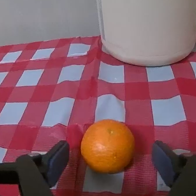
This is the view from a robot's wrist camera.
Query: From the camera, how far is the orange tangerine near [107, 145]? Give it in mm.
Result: Roughly 141 mm.
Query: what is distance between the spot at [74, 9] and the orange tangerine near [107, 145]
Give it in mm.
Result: Best guess: 285 mm.
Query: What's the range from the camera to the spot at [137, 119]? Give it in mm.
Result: 192 mm or so.
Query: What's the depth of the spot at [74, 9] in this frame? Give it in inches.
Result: The spot at [74, 9] sits about 13.9 in away.
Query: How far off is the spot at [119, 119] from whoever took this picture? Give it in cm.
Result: The depth is 19.2 cm.
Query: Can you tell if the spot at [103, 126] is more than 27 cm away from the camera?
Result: No.
